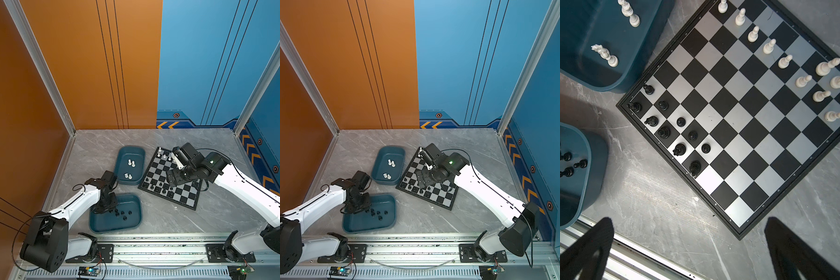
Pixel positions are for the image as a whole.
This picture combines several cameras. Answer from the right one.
> From the tips of the fingers, how far forward along the approach axis is the board at pixel column 736, row 126?
[A] 11 centimetres [B] 19 centimetres
[B]
> What's the lateral misalignment of the board at pixel column 736, row 126 relative to the jaws?
[A] left 9 centimetres [B] right 9 centimetres
[B]
